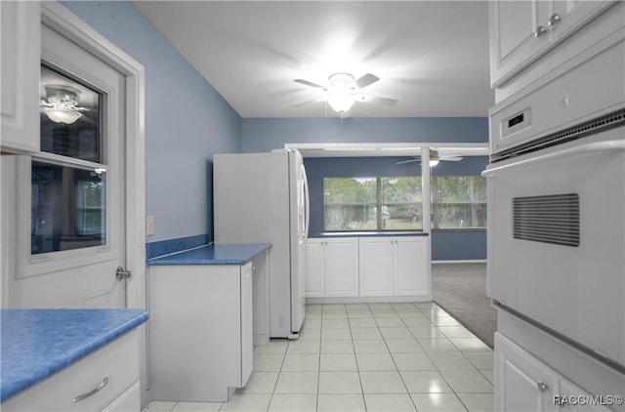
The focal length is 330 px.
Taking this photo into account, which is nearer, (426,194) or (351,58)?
(351,58)

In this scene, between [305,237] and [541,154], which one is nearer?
[541,154]

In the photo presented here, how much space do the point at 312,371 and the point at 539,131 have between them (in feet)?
7.28

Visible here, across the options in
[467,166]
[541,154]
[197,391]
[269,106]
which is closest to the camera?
[541,154]

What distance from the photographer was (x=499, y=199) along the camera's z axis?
1.27 metres

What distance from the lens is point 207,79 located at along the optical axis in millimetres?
3195

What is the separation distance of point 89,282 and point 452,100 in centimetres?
388

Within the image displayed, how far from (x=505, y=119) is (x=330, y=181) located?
20.5ft

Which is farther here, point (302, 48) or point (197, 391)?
point (302, 48)

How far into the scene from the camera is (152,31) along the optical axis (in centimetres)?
228

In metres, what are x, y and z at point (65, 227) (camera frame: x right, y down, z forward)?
(-1.20, 0.11, 1.60)

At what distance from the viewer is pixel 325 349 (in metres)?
2.94

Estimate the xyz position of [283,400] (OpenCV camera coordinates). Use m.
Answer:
(-0.19, 1.26, 2.12)

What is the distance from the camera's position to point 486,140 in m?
4.61

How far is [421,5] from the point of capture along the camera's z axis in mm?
2086

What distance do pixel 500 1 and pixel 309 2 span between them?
1147mm

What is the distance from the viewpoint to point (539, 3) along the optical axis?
1093mm

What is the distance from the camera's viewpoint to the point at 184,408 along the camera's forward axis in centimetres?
206

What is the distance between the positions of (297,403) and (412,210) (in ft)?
19.8

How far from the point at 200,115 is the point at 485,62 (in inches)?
103

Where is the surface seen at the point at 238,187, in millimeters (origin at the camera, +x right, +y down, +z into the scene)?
(-723, -177, 3219)

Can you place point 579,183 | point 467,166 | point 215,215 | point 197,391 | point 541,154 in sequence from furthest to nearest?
point 467,166 > point 215,215 > point 197,391 > point 541,154 > point 579,183

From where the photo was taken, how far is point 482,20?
7.39 ft
